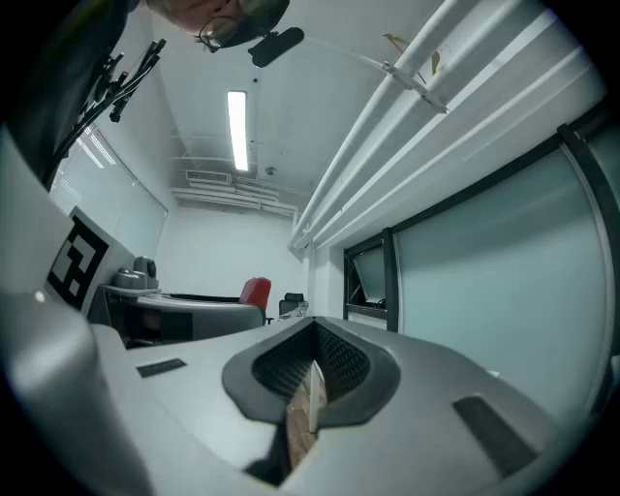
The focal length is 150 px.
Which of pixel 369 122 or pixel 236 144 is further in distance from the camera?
pixel 236 144

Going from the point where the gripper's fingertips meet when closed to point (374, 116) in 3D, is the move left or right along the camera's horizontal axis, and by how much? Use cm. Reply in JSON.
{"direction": "right", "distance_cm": 33.4}

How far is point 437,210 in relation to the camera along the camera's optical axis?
93.4 cm

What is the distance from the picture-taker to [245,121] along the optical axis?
4.039 ft

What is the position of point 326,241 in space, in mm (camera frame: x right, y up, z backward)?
(250, 103, -2382)

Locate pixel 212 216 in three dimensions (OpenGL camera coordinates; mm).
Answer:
(-2121, 675, -2759)

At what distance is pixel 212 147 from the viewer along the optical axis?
1.912 m

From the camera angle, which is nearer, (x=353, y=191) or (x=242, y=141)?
(x=353, y=191)

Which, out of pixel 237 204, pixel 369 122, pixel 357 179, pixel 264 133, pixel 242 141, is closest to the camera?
pixel 369 122

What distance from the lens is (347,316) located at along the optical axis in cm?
206.5

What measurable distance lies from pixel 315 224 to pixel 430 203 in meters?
1.318

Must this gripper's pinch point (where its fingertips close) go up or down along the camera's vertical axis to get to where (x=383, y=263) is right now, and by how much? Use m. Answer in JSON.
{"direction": "down", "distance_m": 0.128}

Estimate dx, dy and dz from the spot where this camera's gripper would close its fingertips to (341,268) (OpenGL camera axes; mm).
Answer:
(463, -266, -2095)

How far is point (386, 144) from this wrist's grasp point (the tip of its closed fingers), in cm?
105.2

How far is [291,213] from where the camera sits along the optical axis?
2.937 metres

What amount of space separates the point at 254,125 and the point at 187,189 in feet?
5.747

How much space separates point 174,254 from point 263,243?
1.910 metres

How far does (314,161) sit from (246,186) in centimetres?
138.3

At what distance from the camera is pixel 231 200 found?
2589mm

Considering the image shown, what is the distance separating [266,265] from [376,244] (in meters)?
2.132

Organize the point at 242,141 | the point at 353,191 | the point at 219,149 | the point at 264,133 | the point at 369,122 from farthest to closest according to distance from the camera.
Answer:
the point at 219,149 → the point at 264,133 → the point at 242,141 → the point at 353,191 → the point at 369,122

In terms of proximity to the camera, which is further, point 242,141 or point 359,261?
point 359,261

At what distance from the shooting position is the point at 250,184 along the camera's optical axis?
105.99 inches

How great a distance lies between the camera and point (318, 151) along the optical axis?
2.100 meters

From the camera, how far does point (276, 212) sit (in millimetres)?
2899

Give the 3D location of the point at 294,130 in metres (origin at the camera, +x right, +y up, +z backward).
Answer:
(-0.238, 1.680, -1.755)

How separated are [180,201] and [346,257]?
369.4 centimetres
